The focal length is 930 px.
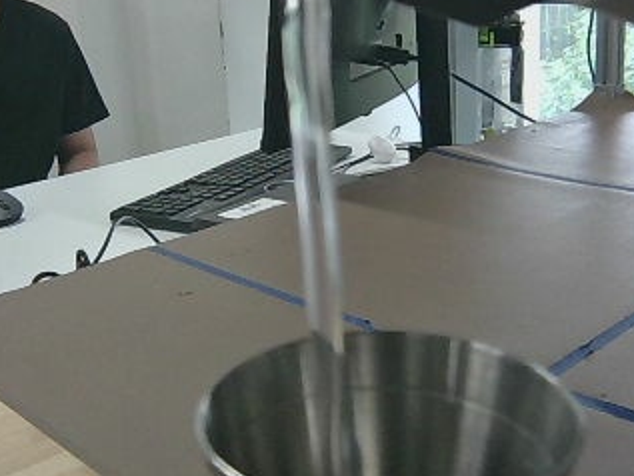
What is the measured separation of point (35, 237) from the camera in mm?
1204

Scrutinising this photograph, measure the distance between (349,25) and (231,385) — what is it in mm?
980

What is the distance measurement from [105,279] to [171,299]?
0.264 feet

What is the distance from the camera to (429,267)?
0.746 metres

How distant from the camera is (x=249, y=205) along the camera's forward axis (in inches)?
41.85

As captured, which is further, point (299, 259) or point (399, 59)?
point (399, 59)

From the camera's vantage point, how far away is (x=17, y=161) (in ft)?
5.696

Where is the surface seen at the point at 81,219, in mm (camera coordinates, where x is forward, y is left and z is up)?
(1278, 325, 26)

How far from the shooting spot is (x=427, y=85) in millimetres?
1174

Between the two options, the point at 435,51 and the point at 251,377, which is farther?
the point at 435,51

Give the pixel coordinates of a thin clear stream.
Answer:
[313,127]

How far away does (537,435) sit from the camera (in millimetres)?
150

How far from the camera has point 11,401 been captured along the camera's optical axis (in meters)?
0.564

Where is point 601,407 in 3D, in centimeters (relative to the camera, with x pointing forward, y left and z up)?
(52.4, -15.9, -9.5)

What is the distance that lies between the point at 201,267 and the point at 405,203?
24.3cm

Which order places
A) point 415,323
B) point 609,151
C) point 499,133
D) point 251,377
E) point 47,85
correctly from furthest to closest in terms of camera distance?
point 47,85
point 499,133
point 609,151
point 415,323
point 251,377

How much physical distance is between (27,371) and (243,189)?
727 mm

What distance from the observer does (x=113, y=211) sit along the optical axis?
125.5 cm
